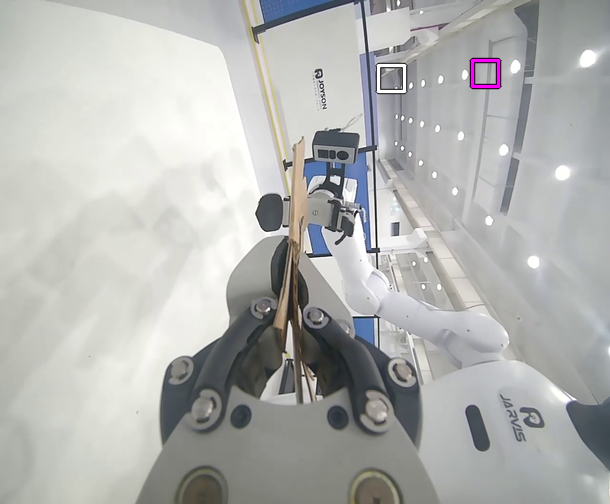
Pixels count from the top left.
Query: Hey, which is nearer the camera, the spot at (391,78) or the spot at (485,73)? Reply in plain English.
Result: In the comparison between the spot at (391,78) and the spot at (485,73), the closer to the camera is the spot at (485,73).
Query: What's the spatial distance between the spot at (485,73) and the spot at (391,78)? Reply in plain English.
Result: A straight line from the spot at (485,73) to the spot at (391,78) would be 2.61 meters long.
